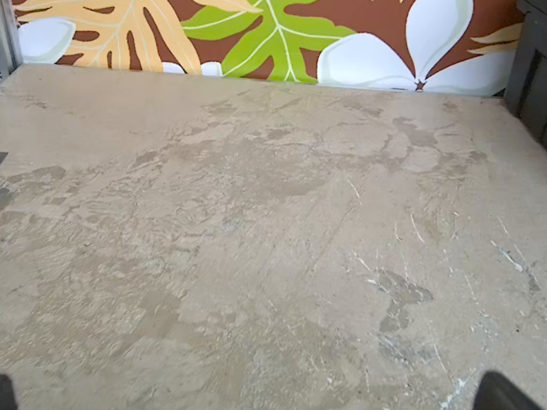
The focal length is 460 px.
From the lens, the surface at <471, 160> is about 39.3 cm away.
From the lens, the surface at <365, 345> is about 26.0 cm away.
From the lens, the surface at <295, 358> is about 25.1 cm away.
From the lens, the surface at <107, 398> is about 22.7 cm away.
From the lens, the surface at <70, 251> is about 28.9 cm away.
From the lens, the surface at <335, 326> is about 26.6 cm away.
